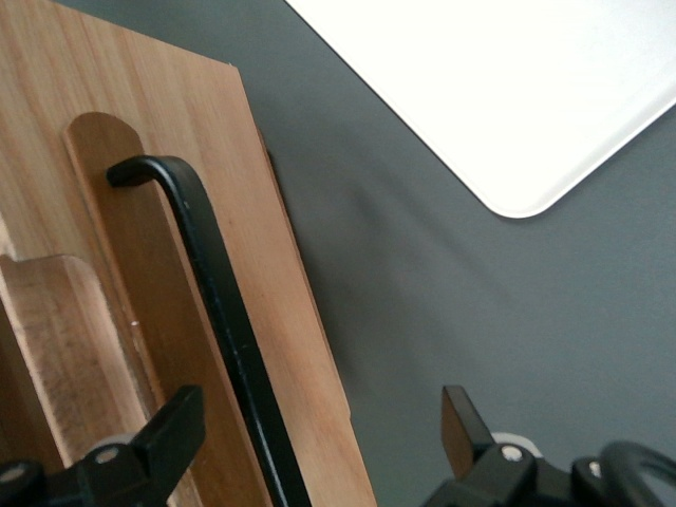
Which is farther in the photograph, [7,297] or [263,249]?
[263,249]

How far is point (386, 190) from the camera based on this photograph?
15.38 inches

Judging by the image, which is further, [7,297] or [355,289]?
[355,289]

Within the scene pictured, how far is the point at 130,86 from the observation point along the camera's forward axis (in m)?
0.190

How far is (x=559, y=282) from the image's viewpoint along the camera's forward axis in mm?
346

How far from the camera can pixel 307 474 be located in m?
0.226

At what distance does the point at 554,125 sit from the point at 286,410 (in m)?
0.290

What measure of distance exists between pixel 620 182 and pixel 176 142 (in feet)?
1.044

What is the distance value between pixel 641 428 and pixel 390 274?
25.2 centimetres

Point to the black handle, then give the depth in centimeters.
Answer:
[217,306], 15.1 centimeters

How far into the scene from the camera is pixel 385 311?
418 mm

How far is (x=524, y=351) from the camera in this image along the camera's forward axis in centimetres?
37.0

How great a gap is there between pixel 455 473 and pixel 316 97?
36.1 cm

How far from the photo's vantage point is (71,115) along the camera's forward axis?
0.513 feet

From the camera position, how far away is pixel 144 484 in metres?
0.088

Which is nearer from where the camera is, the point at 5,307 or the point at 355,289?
the point at 5,307

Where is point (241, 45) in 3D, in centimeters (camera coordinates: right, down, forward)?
(-10.6, -21.6, 42.0)

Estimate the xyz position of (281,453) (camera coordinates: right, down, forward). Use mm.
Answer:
(-24, 77, 155)
